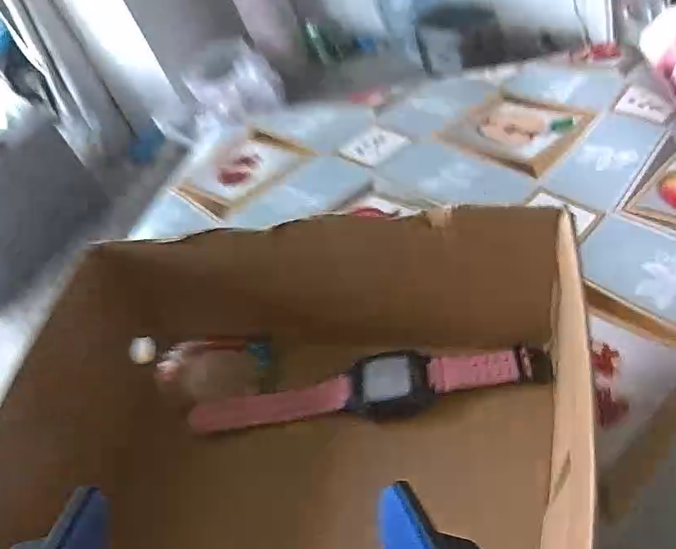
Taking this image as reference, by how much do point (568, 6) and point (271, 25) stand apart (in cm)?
110.0

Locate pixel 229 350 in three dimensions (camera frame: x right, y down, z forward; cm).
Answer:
(-7.4, 5.2, 33.6)

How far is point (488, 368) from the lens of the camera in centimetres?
27.8

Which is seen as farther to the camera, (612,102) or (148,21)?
(148,21)

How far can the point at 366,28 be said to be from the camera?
1.859 meters

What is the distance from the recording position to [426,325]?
0.297 m

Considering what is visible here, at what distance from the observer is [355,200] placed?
0.440 m

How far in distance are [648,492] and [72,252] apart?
159.2 cm

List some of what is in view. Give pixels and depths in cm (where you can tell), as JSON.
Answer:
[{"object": "beaded bracelet", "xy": [225, 363]}, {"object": "pink-strap watch", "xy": [378, 384], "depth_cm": 28.2}]

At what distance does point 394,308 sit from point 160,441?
0.567 ft

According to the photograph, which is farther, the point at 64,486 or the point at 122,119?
the point at 122,119

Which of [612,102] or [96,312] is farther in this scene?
[612,102]

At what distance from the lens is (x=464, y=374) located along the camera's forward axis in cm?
27.9

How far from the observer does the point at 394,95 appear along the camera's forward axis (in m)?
0.565

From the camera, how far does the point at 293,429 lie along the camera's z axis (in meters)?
0.289

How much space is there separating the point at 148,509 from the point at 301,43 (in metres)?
1.874

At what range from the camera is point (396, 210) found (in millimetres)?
418

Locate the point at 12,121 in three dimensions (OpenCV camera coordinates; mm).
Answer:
(-954, -519, 1277)
